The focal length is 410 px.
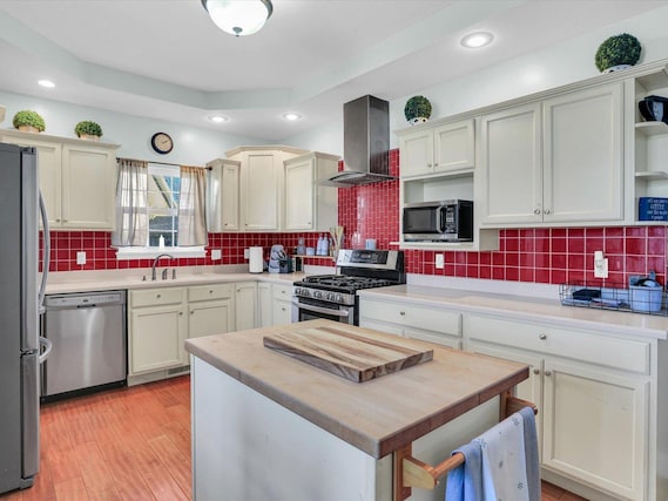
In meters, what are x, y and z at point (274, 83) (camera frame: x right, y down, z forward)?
(-0.56, -1.56, 3.83)

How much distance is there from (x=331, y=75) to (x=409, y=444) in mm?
3196

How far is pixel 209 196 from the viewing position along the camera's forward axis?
459cm

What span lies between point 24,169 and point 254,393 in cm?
182

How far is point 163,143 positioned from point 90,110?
0.70 metres

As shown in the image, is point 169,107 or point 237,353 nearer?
point 237,353

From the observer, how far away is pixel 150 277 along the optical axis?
4.22 meters

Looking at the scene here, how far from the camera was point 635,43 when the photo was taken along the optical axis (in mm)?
2215

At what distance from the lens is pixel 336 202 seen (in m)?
4.35

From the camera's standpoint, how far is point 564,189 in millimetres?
2358

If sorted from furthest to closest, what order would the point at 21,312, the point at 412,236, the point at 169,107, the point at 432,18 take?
the point at 169,107 > the point at 412,236 > the point at 432,18 > the point at 21,312

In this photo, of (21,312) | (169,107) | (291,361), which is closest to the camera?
(291,361)

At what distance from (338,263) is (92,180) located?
2352mm

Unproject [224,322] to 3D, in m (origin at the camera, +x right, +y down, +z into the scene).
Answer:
(-1.09, 0.72, 4.11)

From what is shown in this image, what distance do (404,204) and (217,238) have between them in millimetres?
2402

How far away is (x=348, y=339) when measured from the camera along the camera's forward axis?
5.07 ft

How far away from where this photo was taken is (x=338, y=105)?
389 centimetres

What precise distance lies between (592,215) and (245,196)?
334 centimetres

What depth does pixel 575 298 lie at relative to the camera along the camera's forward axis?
2372mm

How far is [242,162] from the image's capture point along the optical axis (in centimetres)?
451

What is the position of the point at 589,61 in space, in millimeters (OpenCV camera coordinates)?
(1596, -1178, 2530)

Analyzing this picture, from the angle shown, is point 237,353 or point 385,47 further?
point 385,47

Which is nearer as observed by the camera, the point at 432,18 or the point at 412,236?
the point at 432,18
